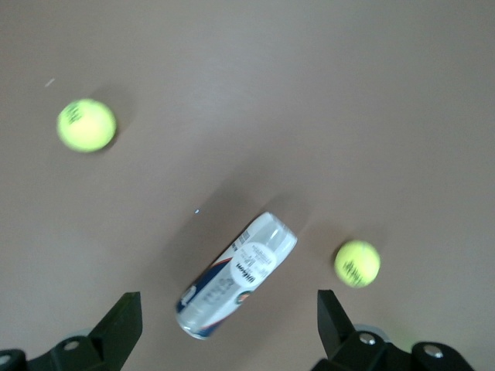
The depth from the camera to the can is 44.1 centimeters.
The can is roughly 7.3 centimeters across.
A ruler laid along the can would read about 21.6 centimeters.
